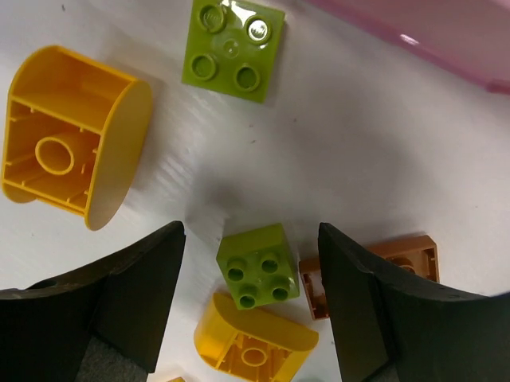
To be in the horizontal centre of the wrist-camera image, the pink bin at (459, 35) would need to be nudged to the left.
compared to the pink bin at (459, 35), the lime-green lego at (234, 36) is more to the left in this shot.
